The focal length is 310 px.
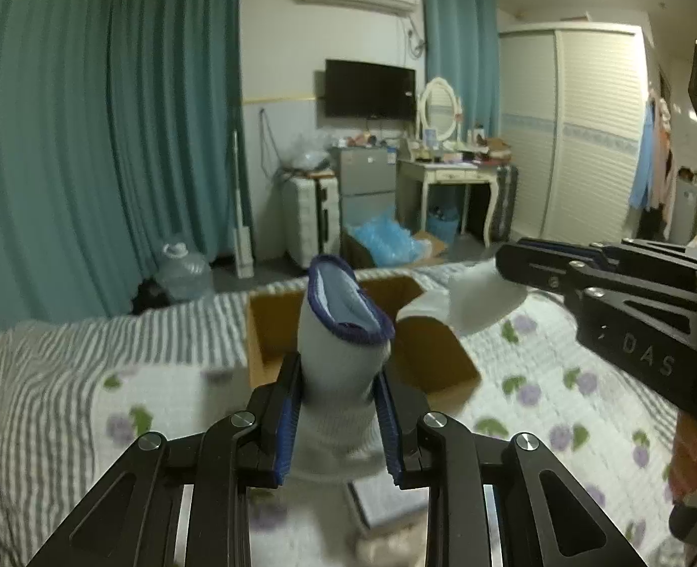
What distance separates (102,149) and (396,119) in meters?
1.988

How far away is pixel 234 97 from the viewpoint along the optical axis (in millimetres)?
1666

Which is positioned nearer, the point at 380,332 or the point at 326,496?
the point at 380,332

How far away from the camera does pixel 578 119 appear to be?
5.223 feet

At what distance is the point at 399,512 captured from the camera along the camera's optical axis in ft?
0.725

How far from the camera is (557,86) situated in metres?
1.640

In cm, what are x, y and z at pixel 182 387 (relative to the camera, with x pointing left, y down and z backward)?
(20.7, 13.1, -33.3)

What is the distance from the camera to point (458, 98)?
2082mm

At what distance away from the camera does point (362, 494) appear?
237 mm

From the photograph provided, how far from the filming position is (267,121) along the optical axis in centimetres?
178.6

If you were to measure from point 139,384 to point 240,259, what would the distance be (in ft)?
5.767

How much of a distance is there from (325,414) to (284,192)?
6.311ft

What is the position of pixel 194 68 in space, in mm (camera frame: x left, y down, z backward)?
(975, -1393, -1465)

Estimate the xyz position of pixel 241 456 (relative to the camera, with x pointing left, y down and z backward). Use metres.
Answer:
(0.026, 0.043, -0.066)

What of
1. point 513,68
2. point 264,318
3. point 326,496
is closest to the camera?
point 326,496

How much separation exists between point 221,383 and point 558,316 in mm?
533

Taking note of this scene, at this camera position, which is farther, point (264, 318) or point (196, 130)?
point (196, 130)

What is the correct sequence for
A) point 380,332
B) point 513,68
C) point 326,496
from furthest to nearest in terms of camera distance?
point 513,68 > point 326,496 > point 380,332

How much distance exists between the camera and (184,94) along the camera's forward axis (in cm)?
150.0

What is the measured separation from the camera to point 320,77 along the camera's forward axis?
1.753 meters

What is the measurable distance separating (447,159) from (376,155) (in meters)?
0.613

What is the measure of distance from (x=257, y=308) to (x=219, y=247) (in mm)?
1954
